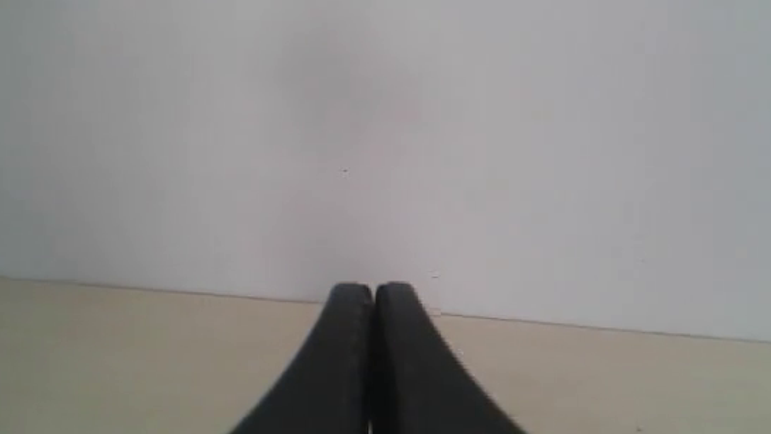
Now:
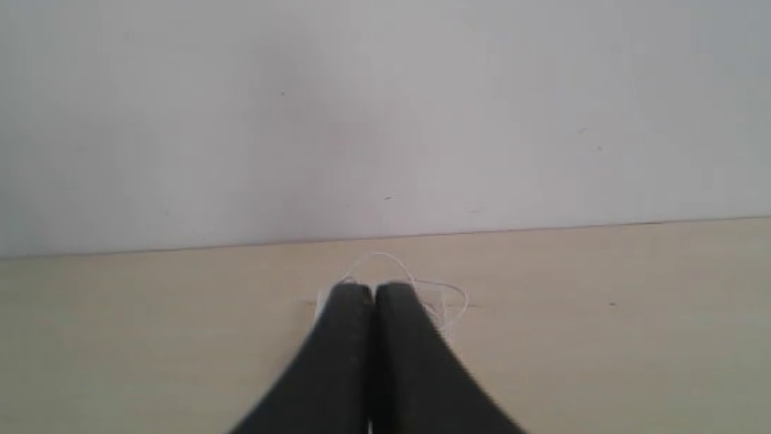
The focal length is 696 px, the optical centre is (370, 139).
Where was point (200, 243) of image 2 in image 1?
[254, 293]
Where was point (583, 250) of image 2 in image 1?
[617, 358]
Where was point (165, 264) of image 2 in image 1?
[221, 313]
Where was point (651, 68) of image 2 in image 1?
[703, 196]
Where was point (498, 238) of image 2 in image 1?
[536, 331]
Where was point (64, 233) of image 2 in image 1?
[130, 267]
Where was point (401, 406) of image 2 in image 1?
on the gripper
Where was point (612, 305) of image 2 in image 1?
[641, 429]
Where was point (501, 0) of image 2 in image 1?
[563, 116]
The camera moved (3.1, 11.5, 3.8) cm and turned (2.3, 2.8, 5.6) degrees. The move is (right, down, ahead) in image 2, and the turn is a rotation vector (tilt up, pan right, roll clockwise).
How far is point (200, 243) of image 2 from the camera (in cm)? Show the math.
In image 1: (254, 293)
Lens distortion: small
With the camera's turn undone = (254, 293) rotated by (-2.3, -2.8, -5.6) degrees = (235, 337)
Parallax in y = 337 - 243 = 94 px
Pixels from centre = 337 - 139 = 198 px
Depth = (focal length * move down - pixels from centre * move ahead) / parallax = (696 * 11.5 - 198 * 3.8) / 94 = (8004 - 752.4) / 94 = 7251.6 / 94 = 77.1 cm
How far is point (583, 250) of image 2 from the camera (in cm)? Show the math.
In image 1: (617, 358)
Lens distortion: small
With the camera's turn undone = (617, 358) rotated by (-2.3, -2.8, -5.6) degrees = (604, 362)
Parallax in y = 362 - 250 = 112 px
Pixels from centre = 362 - 139 = 223 px
Depth = (focal length * move down - pixels from centre * move ahead) / parallax = (696 * 11.5 - 223 * 3.8) / 112 = (8004 - 847.4) / 112 = 7156.6 / 112 = 63.9 cm
